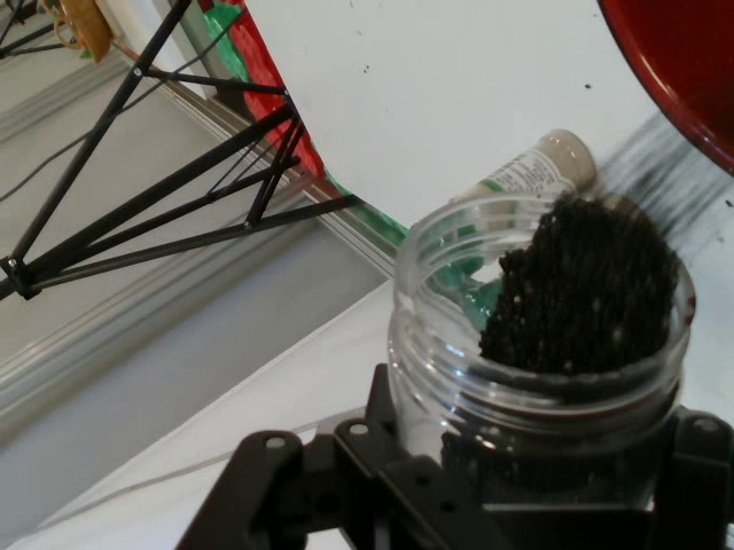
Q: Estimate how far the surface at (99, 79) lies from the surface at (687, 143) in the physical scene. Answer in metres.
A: Approximately 2.494 m
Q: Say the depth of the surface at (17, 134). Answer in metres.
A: Approximately 2.404 m
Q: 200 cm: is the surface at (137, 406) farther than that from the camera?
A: No
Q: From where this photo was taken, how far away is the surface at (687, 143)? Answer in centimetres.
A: Approximately 31.2 cm
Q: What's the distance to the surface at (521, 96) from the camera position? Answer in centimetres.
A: Approximately 40.5 cm
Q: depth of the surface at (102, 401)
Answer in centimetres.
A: Approximately 109.8 cm
